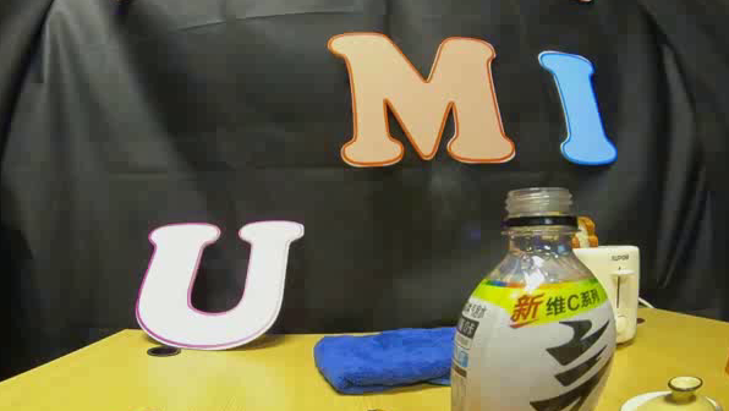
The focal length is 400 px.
Looking at this photo, would you say the folded blue towel at (384, 359) is nearer to the camera than point (44, 278)?
(a) Yes (b) No
a
Is the camera more than 270 millimetres away from point (130, 220)?
(a) Yes (b) No
a
What is the true 3D distance from point (157, 171) to the folded blue towel at (384, 359)?
(a) 305 millimetres (b) 585 millimetres
b
Say the depth of point (168, 3).
(a) 421 millimetres (b) 231 millimetres (c) 126 millimetres (d) 770 millimetres
d
